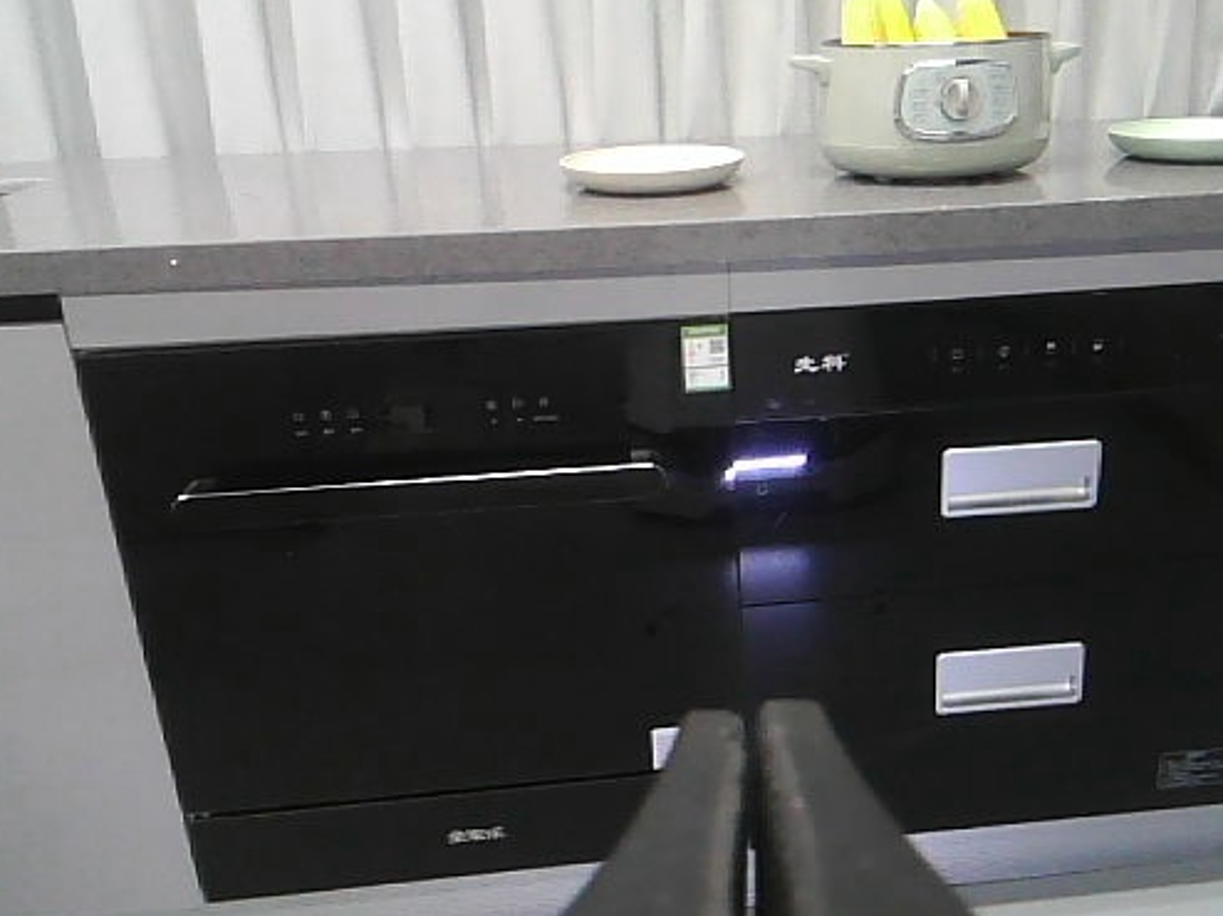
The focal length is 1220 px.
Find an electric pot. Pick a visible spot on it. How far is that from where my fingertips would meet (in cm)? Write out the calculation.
Where the fingertips would meet: at (750, 790), depth ≈ 12.0 cm
Electric pot: at (927, 110), depth ≈ 119.9 cm
Forward = object depth − fingertip depth = 119.9 − 12.0 = 107.9 cm
Right of the fingertips ≈ 17.4 cm
Down from the fingertips ≈ -39.5 cm
Straight-line distance = √(forward² + right² + down²) = √(107.9² + 17.4² + (-39.5)²) = 116.2 cm
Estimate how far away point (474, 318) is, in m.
1.131
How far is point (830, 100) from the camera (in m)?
1.273
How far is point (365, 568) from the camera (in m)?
1.203
